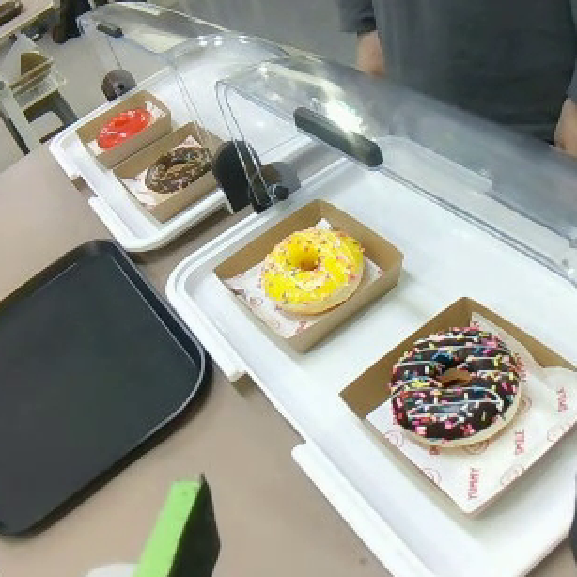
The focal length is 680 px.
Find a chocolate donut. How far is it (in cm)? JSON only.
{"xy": [455, 384], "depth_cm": 45.6}
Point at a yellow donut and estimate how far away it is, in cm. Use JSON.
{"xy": [314, 267], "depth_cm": 60.4}
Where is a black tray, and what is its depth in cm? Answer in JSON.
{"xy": [79, 369], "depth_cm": 63.6}
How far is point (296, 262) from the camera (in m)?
0.601
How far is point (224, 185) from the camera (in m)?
0.730
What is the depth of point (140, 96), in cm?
103.7
